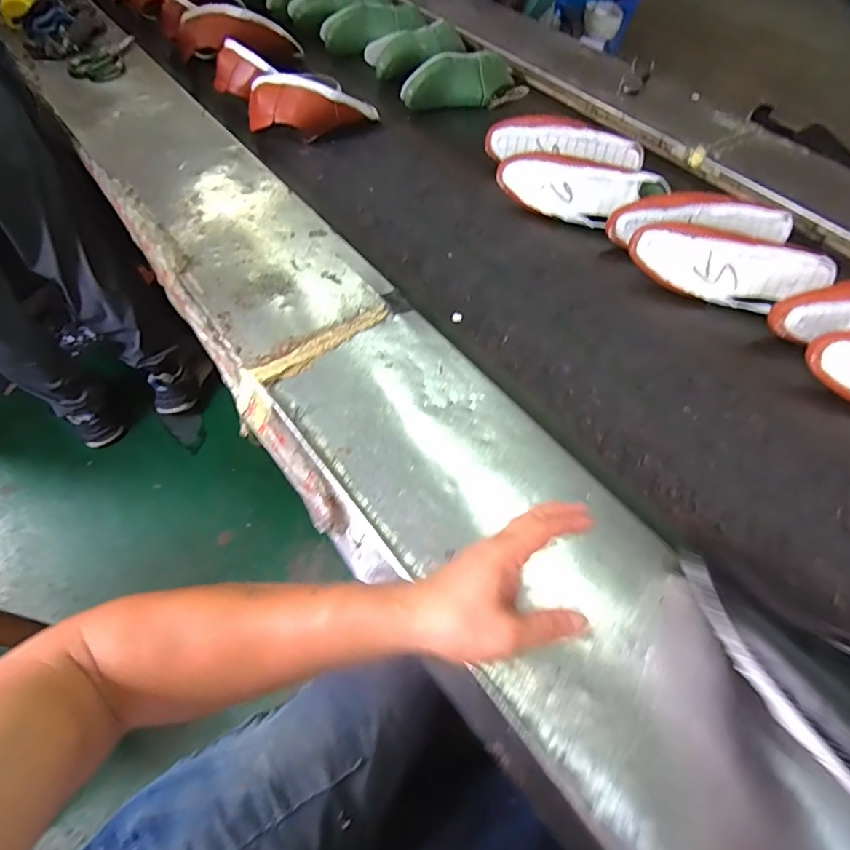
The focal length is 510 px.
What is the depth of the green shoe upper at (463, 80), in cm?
107.5
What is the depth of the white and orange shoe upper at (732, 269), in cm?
74.1
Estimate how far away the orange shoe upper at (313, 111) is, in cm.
95.9
